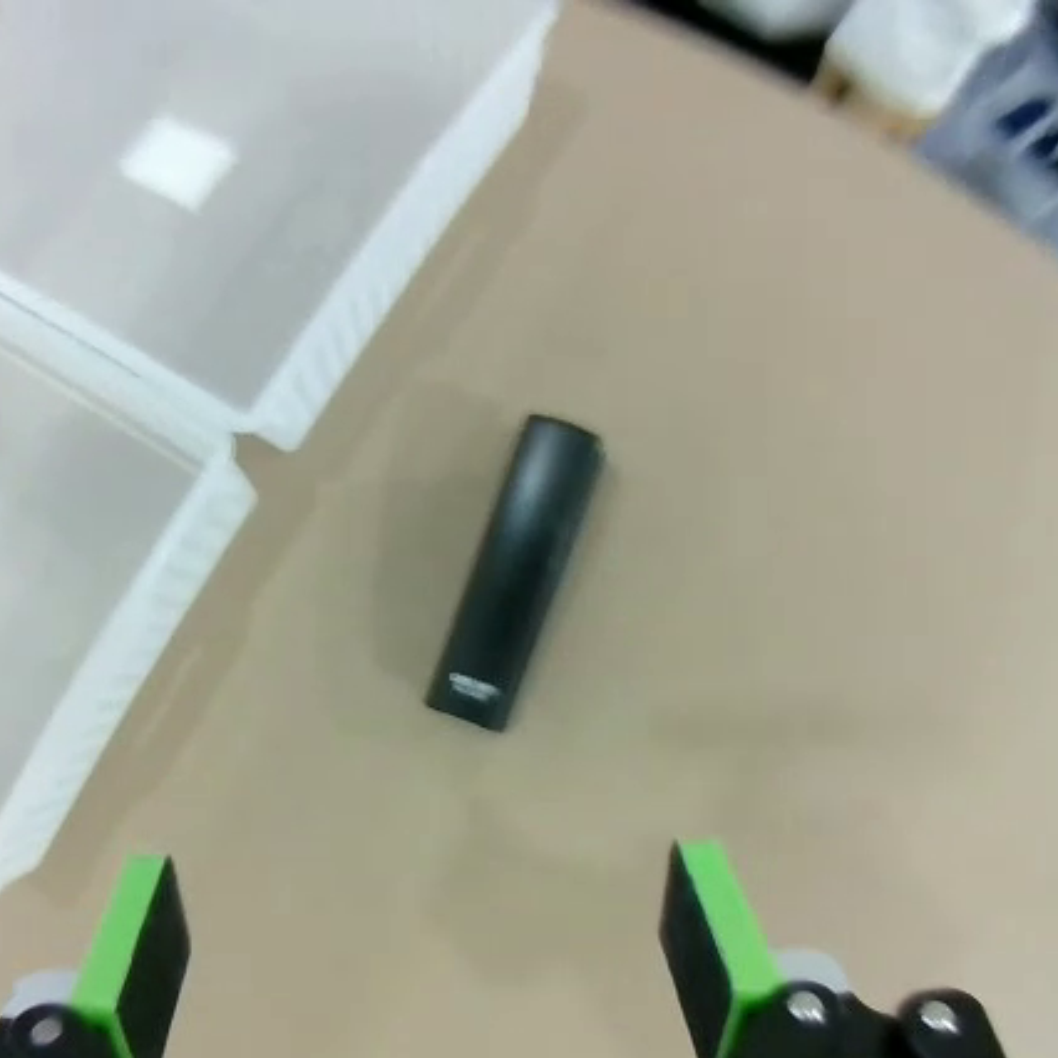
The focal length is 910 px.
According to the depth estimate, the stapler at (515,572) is 30.5cm from the camera.
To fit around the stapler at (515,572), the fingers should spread 3.0cm.
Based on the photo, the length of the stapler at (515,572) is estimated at 11.0cm.
